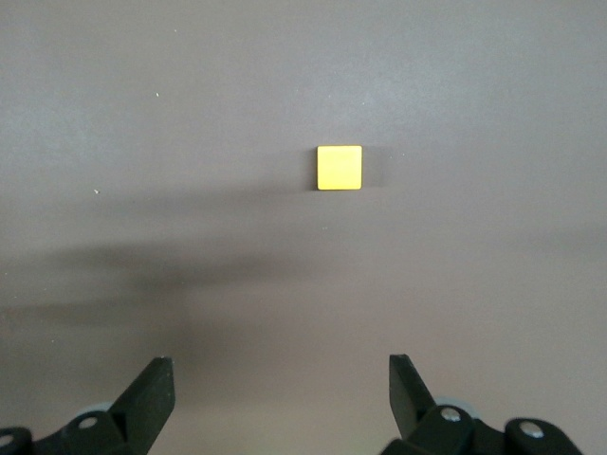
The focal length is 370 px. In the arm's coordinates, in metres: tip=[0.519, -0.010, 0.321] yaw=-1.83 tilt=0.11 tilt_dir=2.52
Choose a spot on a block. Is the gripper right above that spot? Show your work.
Block: at (340, 161)
Spot straight below the gripper: (304, 219)
Gap right in the image: about 0.044 m
Gap up in the image: about 0.076 m
Image right, in the arm's axes = (cos(yaw), sin(yaw)) = (cos(-1.83), sin(-1.83)) = (-0.256, -0.967)
Image up, in the arm's axes = (-sin(yaw), cos(yaw)) = (0.967, -0.256)
Move = gap right * image right + gap up * image up = 0.044 * (-0.256, -0.967) + 0.076 * (0.967, -0.256) = (0.062, -0.062) m
Goal = tip + move = (0.519, -0.010) + (0.062, -0.062) = (0.581, -0.072) m
Length of the move = sqrt(0.062^2 + (-0.062)^2) = 0.088 m
Lined up (within 0.02 m)? 0.088 >= 0.02, so no
